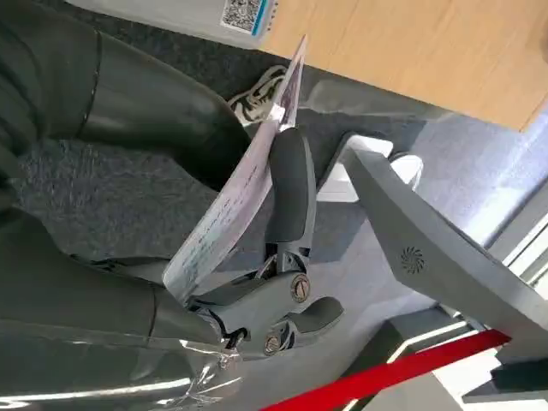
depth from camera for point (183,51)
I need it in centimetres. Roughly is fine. 93
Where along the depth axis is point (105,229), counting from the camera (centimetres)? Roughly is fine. 117
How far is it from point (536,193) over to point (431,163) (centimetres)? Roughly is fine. 155
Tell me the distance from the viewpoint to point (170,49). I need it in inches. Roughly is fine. 36
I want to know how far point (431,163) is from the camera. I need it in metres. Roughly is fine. 1.85
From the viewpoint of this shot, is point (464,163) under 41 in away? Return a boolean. False
